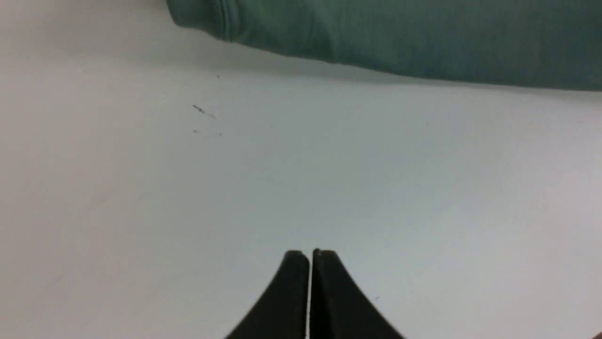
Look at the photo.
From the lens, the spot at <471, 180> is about 32.3 cm away.
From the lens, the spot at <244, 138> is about 26.1 cm away.
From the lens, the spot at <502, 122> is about 32.4 cm away.
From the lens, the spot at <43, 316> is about 23.5 cm away.
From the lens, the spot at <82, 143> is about 23.3 cm away.
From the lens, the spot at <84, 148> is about 23.4 cm away.
